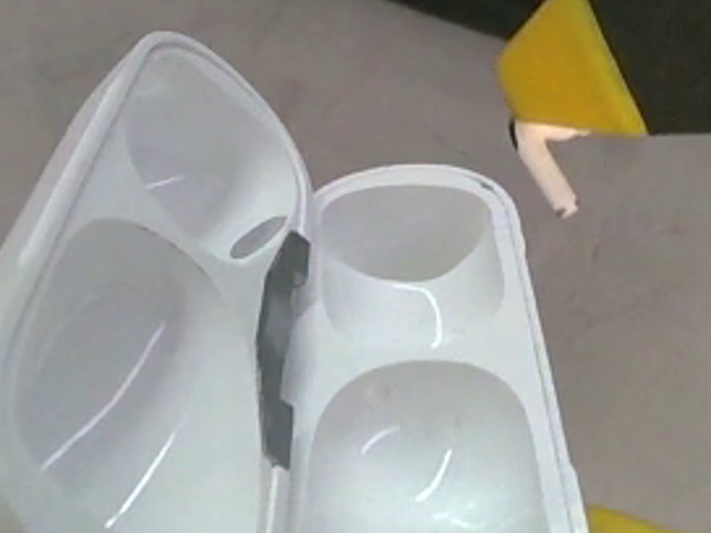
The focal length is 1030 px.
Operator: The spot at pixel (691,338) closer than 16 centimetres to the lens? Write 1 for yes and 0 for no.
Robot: 0
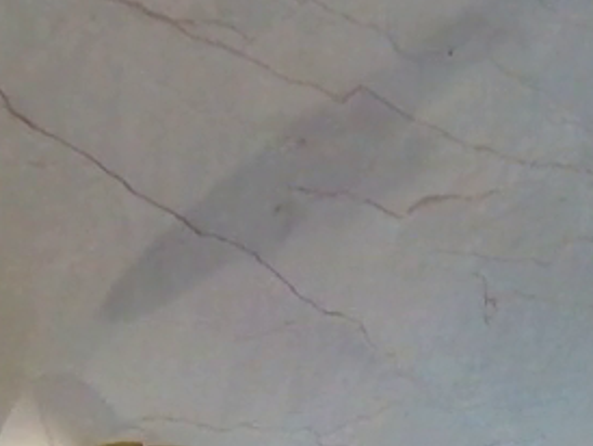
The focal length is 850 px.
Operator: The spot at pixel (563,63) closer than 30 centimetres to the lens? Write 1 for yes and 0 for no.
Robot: 1
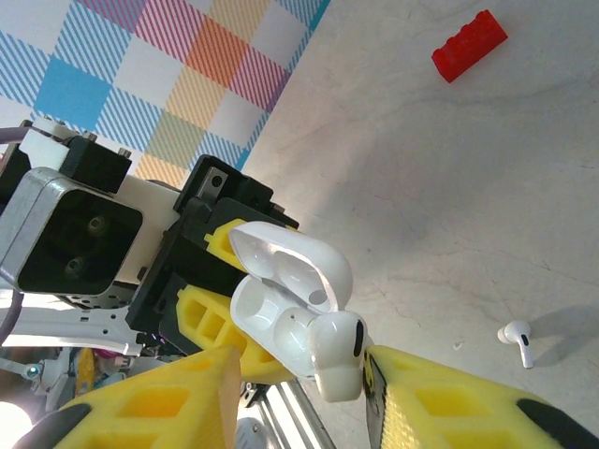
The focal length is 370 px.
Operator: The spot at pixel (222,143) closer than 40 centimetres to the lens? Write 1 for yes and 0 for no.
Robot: 0
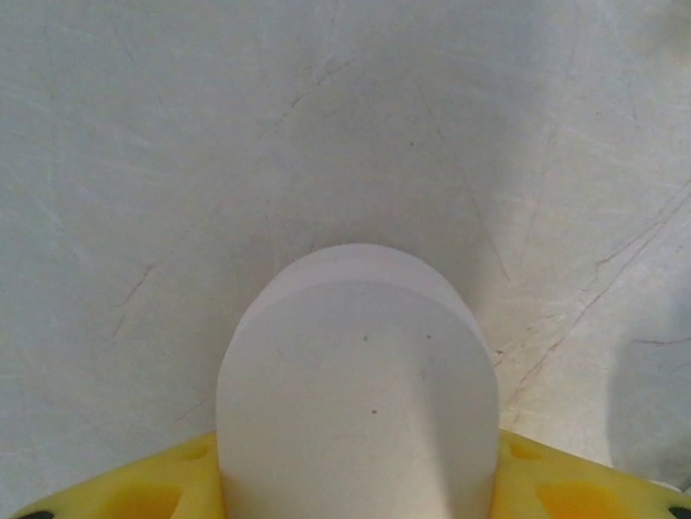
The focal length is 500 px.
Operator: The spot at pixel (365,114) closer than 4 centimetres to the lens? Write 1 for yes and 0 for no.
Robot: 0
